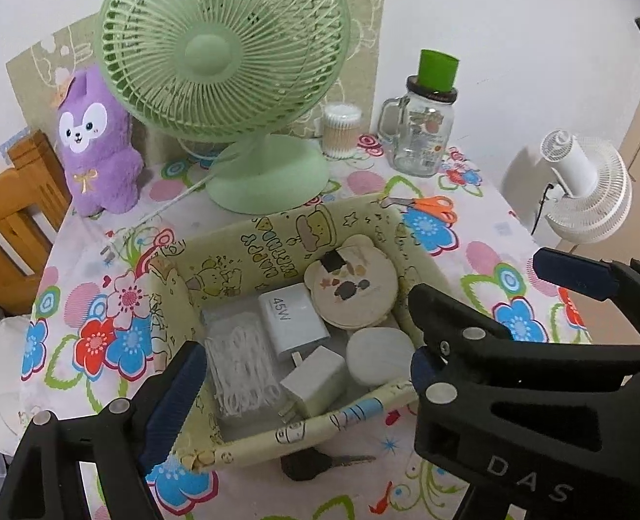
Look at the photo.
how far away is the spot at [426, 89] from the camera in this shot
Use a full sentence.
The estimated depth of the spot at [426, 89] from the camera is 32.3 cm.

Please report the distance between the lens and the spot at [264, 130]. Use a full sentence.
In this image, the depth of the spot at [264, 130] is roughly 27.3 cm.

distance camera the spot at [162, 424]
Use a full sentence.
The spot at [162, 424] lies at roughly 7.0 cm from the camera.

Where along the depth axis is the spot at [158, 450], counting from the camera? Use a full sentence.
From the viewpoint of this photo, the spot at [158, 450] is 6.4 cm away.

